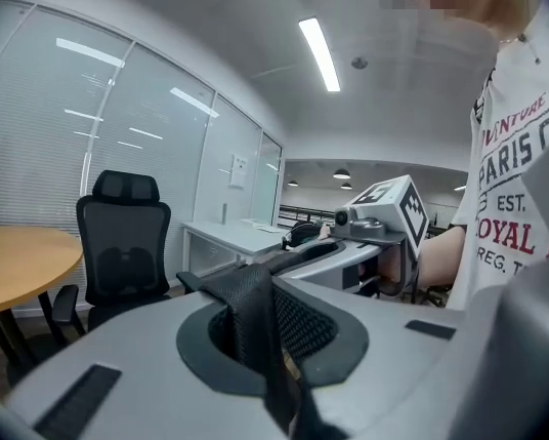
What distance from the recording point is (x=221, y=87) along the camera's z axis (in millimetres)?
1357

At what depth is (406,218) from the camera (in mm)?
129

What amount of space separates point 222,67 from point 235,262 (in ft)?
8.619

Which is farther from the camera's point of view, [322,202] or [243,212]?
[322,202]

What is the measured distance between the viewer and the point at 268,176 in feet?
8.933

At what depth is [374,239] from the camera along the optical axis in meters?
0.136

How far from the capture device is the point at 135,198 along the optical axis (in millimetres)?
619

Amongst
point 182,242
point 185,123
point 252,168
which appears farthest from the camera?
point 252,168

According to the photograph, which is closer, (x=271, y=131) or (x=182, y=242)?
(x=182, y=242)

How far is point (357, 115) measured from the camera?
2347mm

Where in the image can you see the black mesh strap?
(252,313)

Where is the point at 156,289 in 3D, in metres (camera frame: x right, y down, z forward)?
(-0.656, 0.410, 0.708)

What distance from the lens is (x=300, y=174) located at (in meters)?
4.202

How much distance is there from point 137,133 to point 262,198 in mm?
2055

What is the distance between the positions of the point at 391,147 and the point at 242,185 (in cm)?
269.2

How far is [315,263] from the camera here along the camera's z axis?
127mm

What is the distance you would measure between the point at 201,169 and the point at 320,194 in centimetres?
365.2

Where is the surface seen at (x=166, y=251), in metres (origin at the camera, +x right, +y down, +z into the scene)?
(-1.040, 0.329, 1.305)
